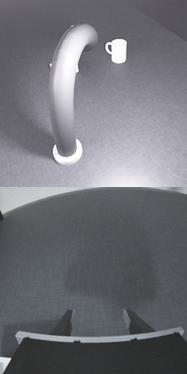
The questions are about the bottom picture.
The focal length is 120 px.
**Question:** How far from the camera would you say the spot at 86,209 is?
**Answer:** Close to 36.5 centimetres.

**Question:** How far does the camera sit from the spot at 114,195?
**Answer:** It's 44.5 centimetres away.

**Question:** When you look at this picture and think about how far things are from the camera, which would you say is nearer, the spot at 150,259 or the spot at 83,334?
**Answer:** That would be the spot at 83,334.

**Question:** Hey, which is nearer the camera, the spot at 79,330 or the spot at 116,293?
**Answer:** It looks like the spot at 79,330 is nearer.

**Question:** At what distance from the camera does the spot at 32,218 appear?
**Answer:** Maybe 39.5 centimetres.

